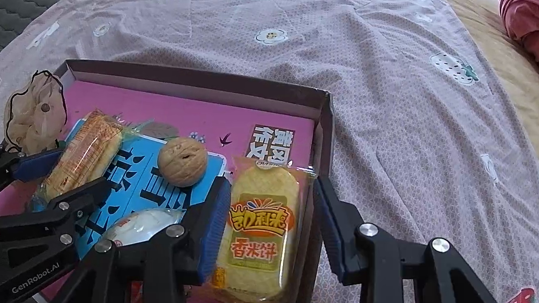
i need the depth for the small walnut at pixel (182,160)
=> 15 cm
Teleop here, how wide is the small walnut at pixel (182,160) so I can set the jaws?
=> 3 cm
